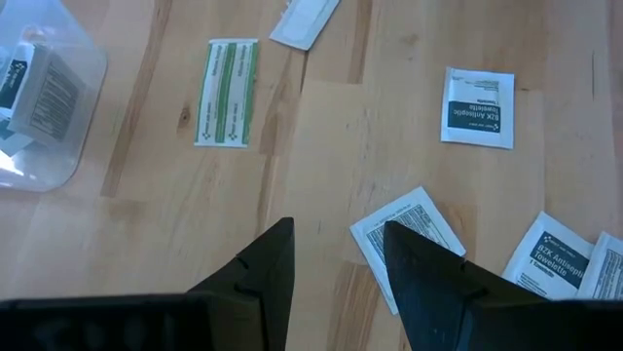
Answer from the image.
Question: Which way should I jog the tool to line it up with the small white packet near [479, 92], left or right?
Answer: right

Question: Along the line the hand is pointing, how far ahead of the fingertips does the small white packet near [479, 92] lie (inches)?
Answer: 5.4 in

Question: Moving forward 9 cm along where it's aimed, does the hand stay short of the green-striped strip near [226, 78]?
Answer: yes

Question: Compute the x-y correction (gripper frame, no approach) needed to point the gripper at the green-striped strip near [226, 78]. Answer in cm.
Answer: 7.8 cm left / 4.5 cm up

